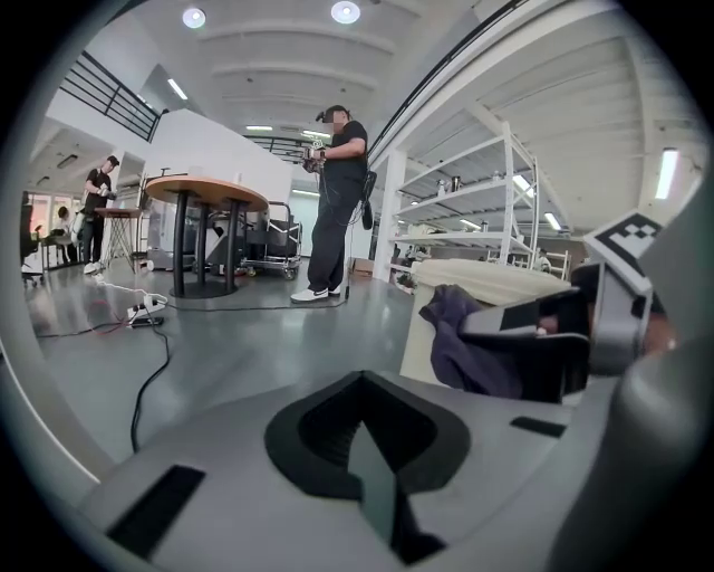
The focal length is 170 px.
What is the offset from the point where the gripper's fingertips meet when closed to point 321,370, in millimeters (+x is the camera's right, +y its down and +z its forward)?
(-134, 230, 425)

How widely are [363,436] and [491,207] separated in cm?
219.1

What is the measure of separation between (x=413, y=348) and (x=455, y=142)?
3.49 m

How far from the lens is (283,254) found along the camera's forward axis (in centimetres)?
245.4

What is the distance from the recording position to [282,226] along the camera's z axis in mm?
2391

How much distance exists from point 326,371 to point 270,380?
18.4cm

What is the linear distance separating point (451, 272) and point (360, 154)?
1333 millimetres

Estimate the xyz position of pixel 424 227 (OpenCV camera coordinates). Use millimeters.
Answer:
(857, -787, 2035)

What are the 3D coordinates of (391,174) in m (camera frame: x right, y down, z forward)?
(0.563, -1.964, 2.573)

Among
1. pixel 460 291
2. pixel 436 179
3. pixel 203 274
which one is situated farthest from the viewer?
pixel 436 179

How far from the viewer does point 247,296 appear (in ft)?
3.69

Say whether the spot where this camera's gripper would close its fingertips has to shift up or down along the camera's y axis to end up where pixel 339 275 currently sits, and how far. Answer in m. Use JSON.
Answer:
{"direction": "up", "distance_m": 0.164}

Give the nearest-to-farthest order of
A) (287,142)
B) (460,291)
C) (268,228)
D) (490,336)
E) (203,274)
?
(490,336)
(460,291)
(203,274)
(268,228)
(287,142)

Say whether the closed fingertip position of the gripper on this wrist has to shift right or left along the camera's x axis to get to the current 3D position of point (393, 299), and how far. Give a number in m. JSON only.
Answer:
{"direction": "right", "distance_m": 0.334}

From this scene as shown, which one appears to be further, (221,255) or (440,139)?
(440,139)

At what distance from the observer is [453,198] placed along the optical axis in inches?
58.08

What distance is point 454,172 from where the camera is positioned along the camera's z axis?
1.60 meters

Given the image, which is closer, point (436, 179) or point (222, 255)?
point (222, 255)

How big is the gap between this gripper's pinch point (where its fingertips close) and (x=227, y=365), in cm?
58.8

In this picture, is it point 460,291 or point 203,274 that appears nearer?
point 460,291

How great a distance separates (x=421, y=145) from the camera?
2.44m

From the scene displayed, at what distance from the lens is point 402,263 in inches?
95.16

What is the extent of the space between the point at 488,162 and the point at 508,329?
208.9 cm

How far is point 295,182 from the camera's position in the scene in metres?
4.35

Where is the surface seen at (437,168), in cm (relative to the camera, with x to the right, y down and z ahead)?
(92.1, -139.2, 160.5)

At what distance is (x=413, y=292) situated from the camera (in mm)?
2583

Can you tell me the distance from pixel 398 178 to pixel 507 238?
2277mm
